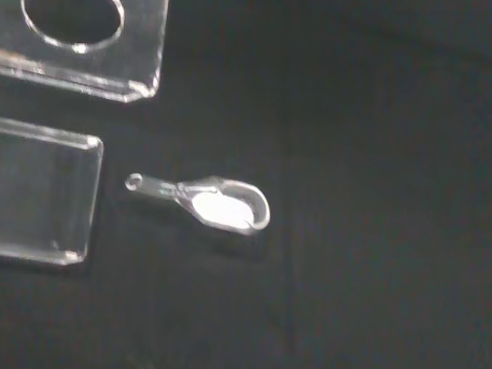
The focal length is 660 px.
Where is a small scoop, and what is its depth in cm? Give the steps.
Pixel: (226, 204)
Opposite edges: (126, 181), (269, 214)
Size in the image = sqrt((269 - 126)**2 + (214 - 181)**2) = 147 px
True size ~ 10.8 cm
Distance = focal length * true size / size in the image = 660 * 10.8 / 147 = 48.5 cm
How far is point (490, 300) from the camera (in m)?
0.52
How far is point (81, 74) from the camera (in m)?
0.28
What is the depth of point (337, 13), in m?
0.65
